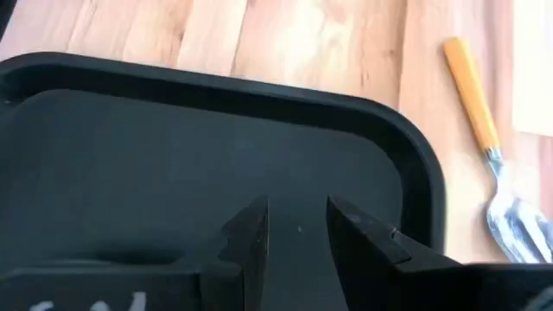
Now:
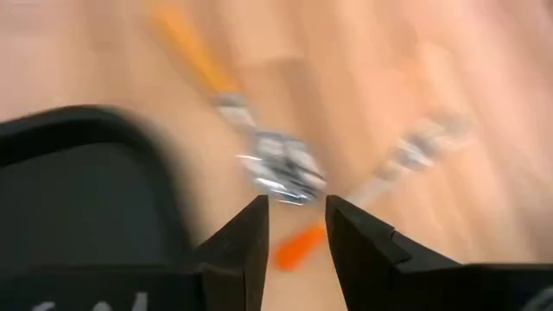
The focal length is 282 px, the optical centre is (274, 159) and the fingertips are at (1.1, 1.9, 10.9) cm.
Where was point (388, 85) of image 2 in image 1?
out of view
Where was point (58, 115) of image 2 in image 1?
[347, 101]
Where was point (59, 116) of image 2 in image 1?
[348, 102]
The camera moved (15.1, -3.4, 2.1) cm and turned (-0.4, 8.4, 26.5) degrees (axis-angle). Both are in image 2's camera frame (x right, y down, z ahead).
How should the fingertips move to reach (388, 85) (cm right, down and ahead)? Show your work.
In image 1: out of view, so can't triangulate
Depth by eye ≈ 22.1 cm
Right of the camera = (x - centre x) * depth / focal length = (388 - 274) * 22.1 / 282 = 8.9 cm
Down from the camera = (y - centre y) * depth / focal length = (85 - 159) * 22.1 / 282 = -5.8 cm
From the fingertips = (right, down, depth) - fingertips = (8.9, -5.8, 22.1) - (1.1, 1.9, 10.9) = (7.8, -7.7, 11.2) cm
Between the fingers? no
